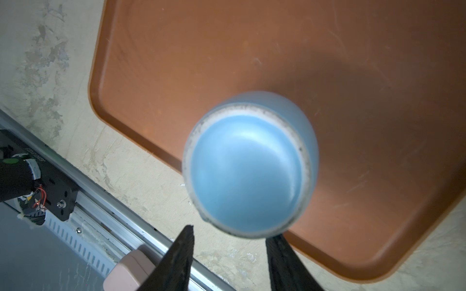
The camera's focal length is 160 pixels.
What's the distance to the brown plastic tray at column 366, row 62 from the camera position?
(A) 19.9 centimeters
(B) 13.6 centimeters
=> B
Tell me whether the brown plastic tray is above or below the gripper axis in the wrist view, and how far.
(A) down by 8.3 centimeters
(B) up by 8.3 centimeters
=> B
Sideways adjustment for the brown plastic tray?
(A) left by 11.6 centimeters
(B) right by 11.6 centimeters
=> B
